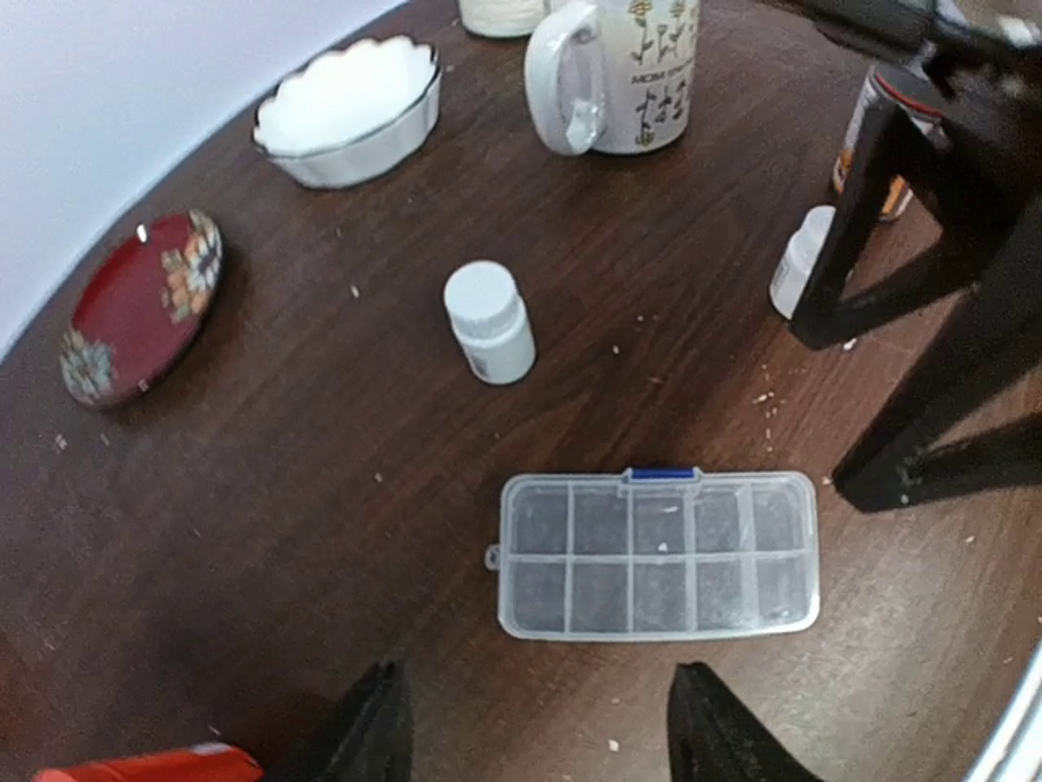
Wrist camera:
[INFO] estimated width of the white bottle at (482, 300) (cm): 3.2
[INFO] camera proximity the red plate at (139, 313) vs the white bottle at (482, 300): white bottle
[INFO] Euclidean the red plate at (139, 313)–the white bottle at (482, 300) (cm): 27.6
